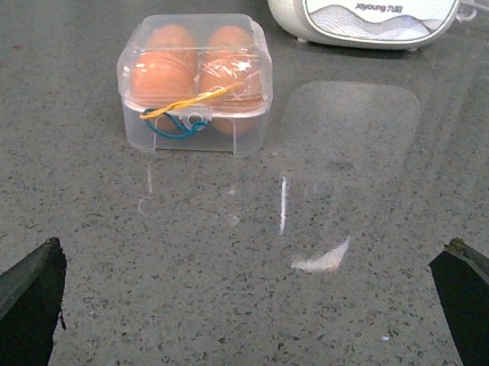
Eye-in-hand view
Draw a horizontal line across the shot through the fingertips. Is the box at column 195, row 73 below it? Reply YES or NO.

NO

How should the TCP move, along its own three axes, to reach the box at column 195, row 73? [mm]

Left by 17 millimetres; down by 25 millimetres; forward by 193 millimetres

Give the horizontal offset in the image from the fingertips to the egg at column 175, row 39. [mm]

Left by 31 millimetres

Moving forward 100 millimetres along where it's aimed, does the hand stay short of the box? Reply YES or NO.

YES

